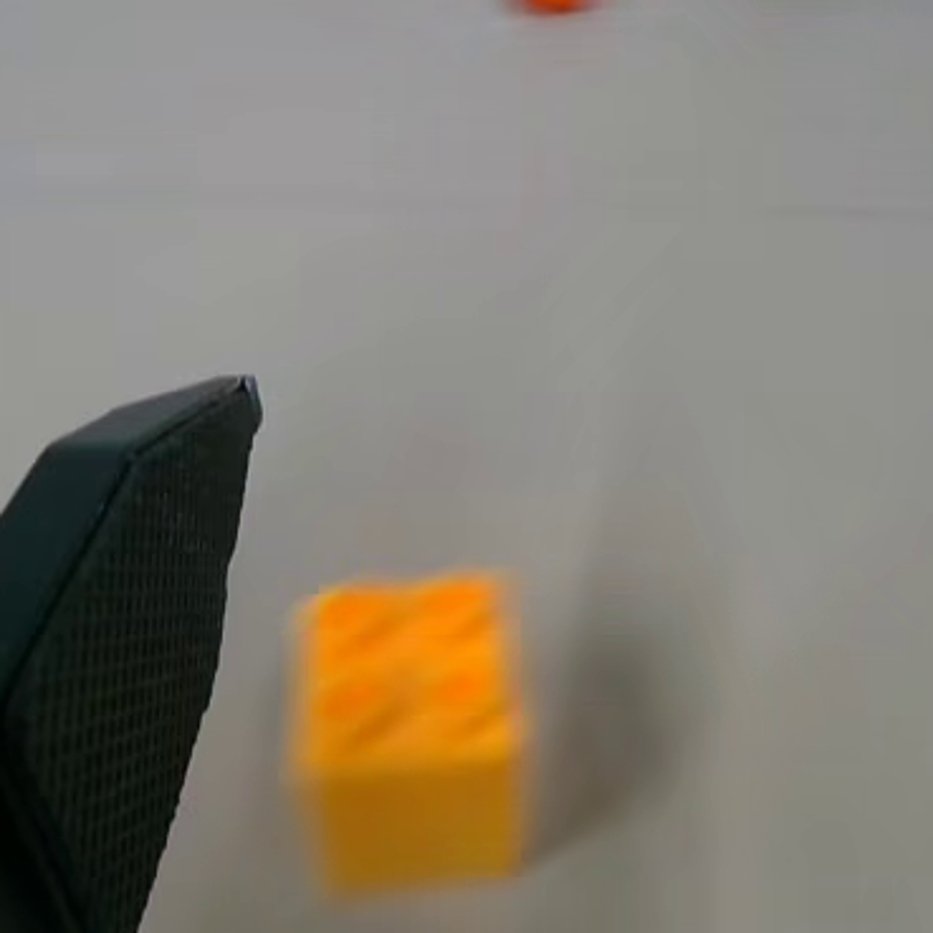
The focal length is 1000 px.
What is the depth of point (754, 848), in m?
0.16
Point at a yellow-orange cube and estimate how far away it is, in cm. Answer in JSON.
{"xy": [413, 726], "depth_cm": 14.3}
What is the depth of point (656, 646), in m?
0.20
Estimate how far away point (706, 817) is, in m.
0.17
